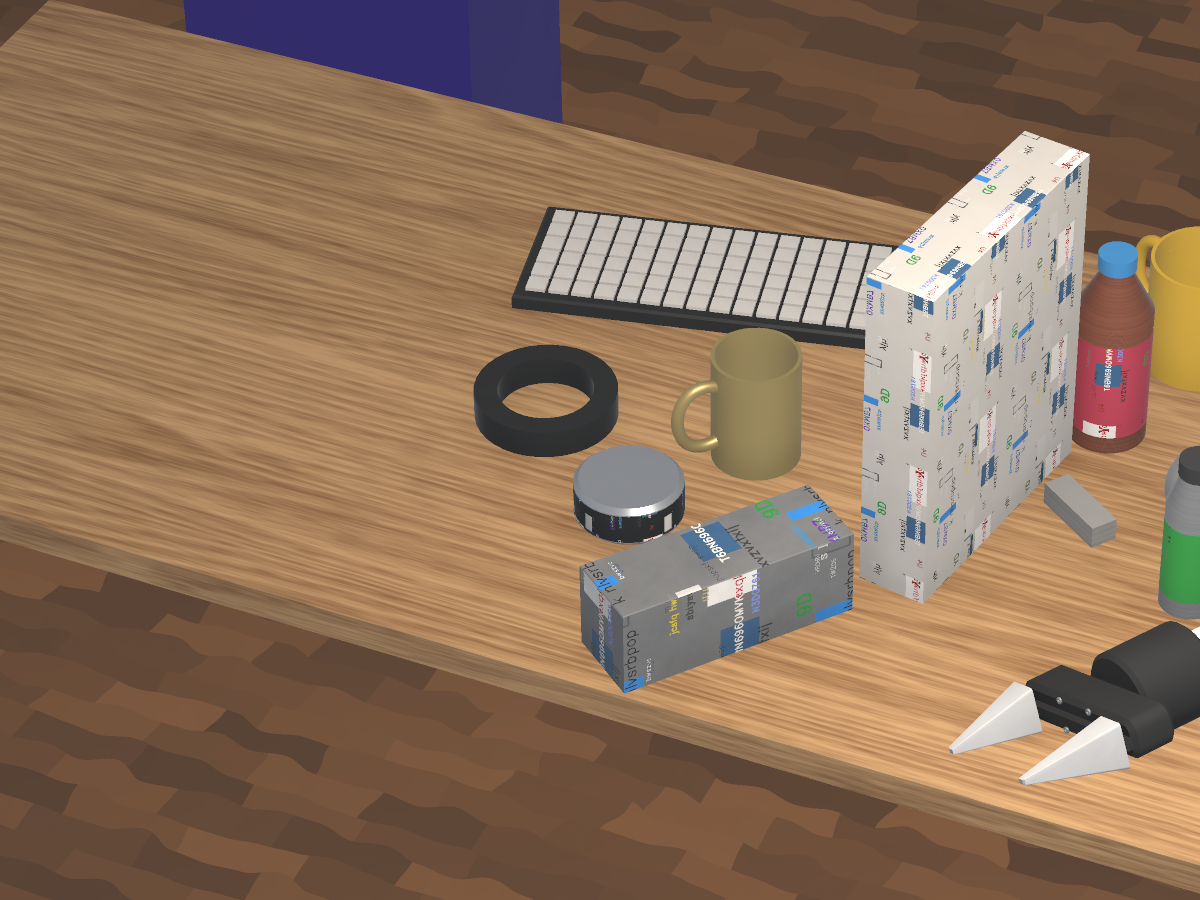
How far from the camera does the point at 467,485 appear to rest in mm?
3307

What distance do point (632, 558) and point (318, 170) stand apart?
2.190ft

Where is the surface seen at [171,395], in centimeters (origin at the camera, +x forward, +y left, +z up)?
(340.4, 34.0, 4.3)

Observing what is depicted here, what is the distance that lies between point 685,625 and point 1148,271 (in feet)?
2.041

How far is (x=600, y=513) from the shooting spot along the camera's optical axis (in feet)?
10.600

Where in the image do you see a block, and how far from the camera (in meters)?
[1080, 510], 3.240 meters

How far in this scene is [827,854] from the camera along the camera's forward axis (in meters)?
4.014

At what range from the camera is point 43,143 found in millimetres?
3685

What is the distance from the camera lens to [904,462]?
3117mm

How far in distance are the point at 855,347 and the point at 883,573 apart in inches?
11.63

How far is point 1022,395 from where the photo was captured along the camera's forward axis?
320.5cm

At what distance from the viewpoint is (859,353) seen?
343.0 cm

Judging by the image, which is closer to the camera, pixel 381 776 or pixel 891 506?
pixel 891 506

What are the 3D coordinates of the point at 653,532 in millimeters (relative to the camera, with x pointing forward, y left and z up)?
(3240, -40, -62)

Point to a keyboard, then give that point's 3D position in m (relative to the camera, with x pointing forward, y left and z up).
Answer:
(699, 276), at (3.487, -0.081, 0.141)

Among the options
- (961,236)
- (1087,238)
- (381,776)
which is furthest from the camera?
(1087,238)

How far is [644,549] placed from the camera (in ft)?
10.260

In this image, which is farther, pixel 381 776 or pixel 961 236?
pixel 381 776

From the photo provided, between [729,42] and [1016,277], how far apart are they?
6.642ft
